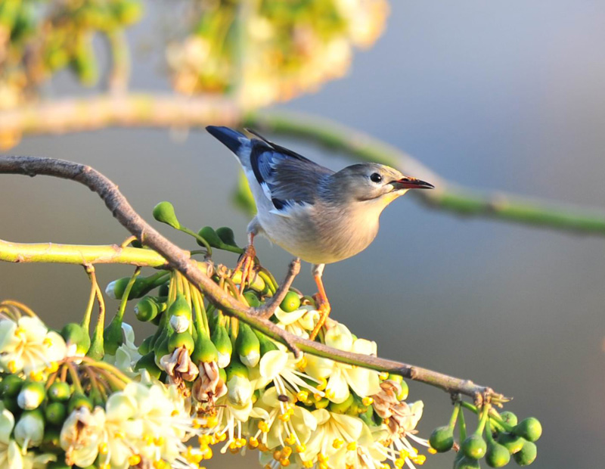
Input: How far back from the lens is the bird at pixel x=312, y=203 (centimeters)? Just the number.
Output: 72.4
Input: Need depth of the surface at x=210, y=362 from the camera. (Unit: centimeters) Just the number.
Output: 48.2
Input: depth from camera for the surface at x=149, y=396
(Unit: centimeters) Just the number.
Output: 45.2
